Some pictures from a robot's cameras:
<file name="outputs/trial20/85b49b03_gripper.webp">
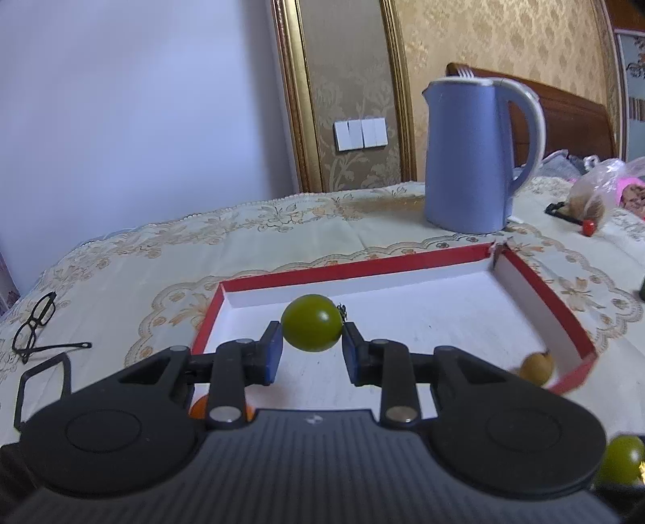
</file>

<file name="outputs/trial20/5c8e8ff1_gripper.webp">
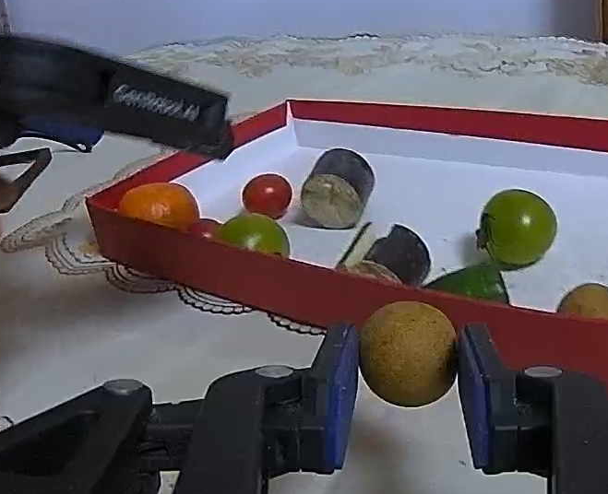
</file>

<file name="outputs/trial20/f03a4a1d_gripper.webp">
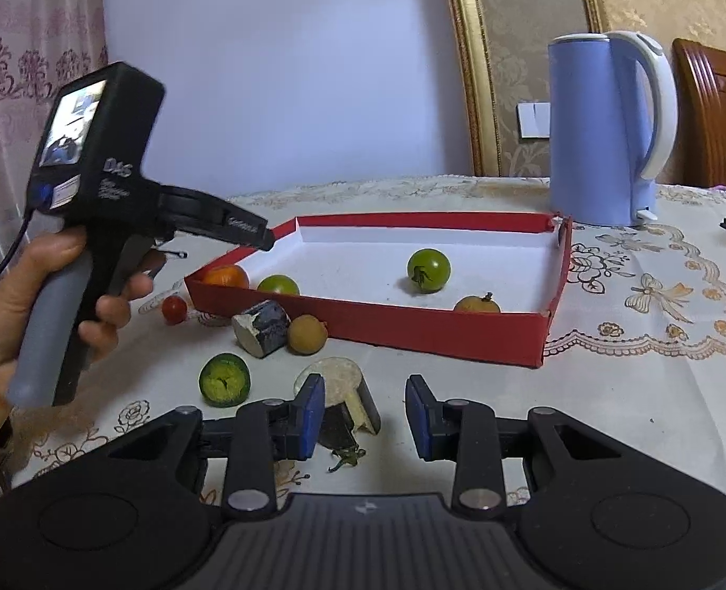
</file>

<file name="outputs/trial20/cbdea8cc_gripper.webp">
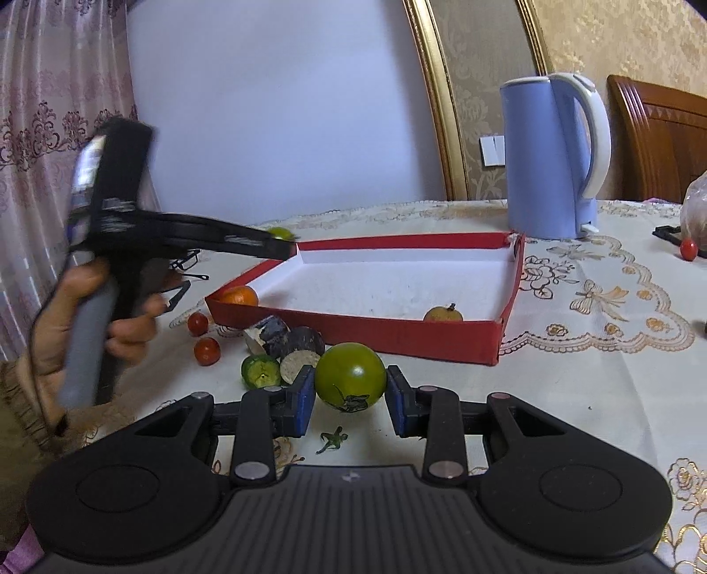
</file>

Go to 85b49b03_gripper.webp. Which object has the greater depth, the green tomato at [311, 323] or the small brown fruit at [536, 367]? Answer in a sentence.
Looking at the green tomato at [311, 323] and the small brown fruit at [536, 367], the one further back is the small brown fruit.
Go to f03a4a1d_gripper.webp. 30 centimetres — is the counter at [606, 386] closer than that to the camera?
yes
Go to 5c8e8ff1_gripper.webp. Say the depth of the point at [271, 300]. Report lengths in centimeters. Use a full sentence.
The distance between the camera and the point at [271, 300] comes out to 29.9 centimetres.
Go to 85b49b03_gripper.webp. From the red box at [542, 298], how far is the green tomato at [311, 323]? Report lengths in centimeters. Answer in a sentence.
The actual distance between the red box at [542, 298] and the green tomato at [311, 323] is close to 23.9 centimetres.
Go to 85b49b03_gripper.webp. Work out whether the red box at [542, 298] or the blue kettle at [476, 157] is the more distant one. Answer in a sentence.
Looking at the red box at [542, 298] and the blue kettle at [476, 157], the one further back is the blue kettle.
